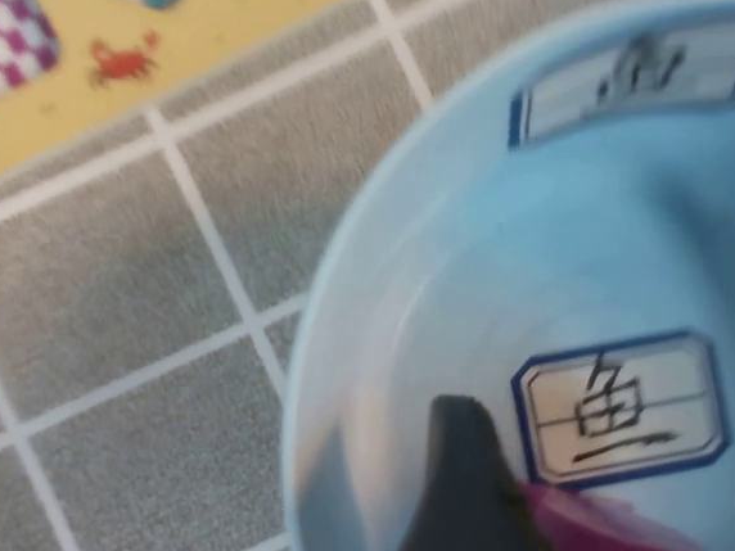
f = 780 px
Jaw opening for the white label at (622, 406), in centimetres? 2.4
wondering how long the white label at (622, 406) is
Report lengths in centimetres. 3.7
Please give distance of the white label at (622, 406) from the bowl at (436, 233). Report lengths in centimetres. 4.7
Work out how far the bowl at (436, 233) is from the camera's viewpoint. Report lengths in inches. 5.4
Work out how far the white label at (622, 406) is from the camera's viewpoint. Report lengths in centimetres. 14.4
